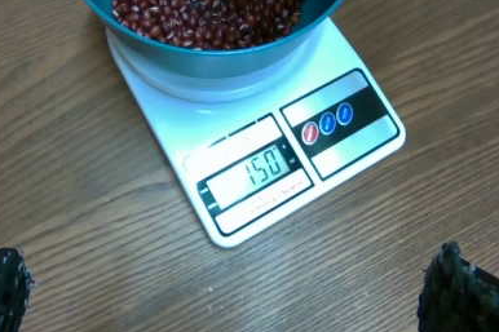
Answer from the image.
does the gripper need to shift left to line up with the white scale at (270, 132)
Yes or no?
no
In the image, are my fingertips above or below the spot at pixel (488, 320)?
above
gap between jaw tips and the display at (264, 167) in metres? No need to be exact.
0.18 m
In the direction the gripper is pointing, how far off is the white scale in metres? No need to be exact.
0.17 m
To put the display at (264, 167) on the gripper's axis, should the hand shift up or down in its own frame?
down
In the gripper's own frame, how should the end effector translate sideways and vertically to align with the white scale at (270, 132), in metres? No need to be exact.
0.03 m to the right; 0.05 m down
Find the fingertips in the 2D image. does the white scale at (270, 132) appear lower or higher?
higher
